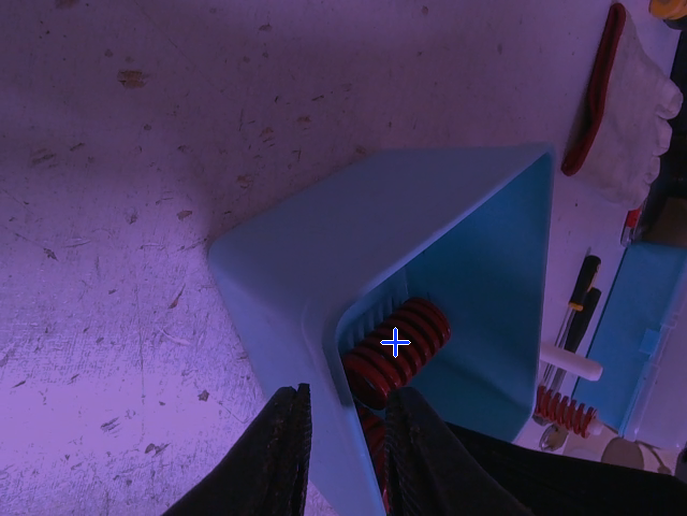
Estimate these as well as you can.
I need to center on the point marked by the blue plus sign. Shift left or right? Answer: right
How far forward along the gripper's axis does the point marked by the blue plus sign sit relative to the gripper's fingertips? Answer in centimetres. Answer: 8.5 cm
